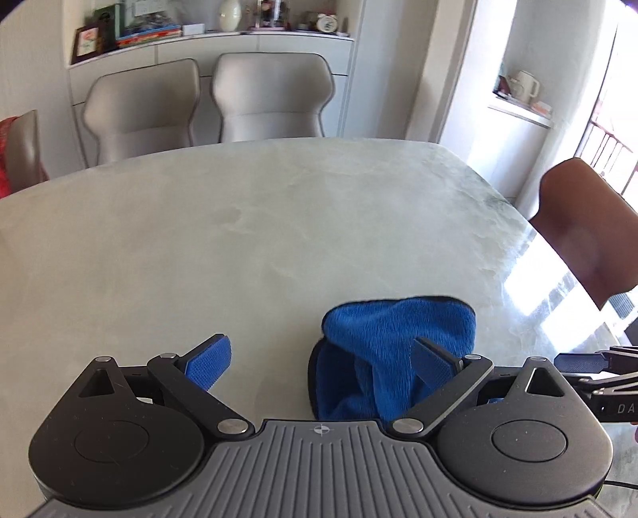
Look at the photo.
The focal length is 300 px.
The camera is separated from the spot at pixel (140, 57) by 77 centimetres.
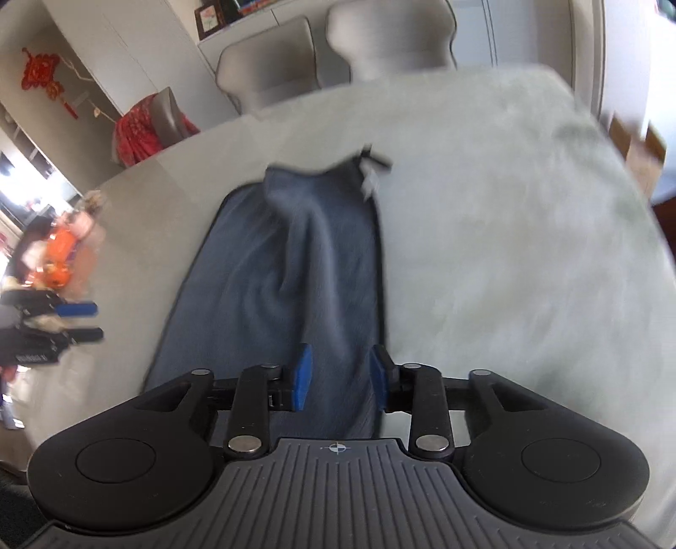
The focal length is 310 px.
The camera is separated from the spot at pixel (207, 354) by 30 centimetres.
